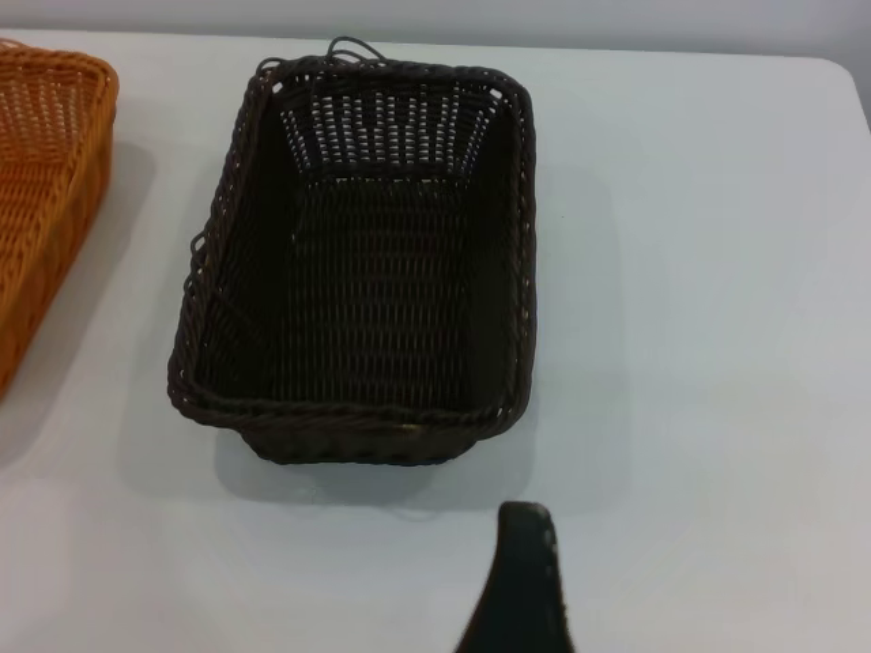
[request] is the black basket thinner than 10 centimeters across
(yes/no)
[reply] no
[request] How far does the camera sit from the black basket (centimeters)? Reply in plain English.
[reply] From the lens, the black basket is about 60.7 centimeters away.
